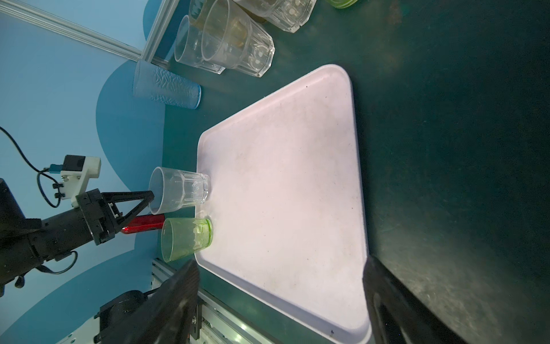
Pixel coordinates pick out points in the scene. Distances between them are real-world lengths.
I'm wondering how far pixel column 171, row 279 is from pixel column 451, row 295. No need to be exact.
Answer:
189 mm
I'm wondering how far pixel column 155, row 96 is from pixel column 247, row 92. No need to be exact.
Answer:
250 mm
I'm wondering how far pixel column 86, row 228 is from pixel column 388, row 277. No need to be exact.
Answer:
417 mm
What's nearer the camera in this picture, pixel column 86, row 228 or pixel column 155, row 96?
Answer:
Pixel column 86, row 228
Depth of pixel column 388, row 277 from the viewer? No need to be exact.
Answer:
72 mm
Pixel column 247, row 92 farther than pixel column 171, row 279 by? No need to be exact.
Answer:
283 mm
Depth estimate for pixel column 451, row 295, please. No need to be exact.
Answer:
142 mm
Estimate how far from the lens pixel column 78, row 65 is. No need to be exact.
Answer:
641 mm
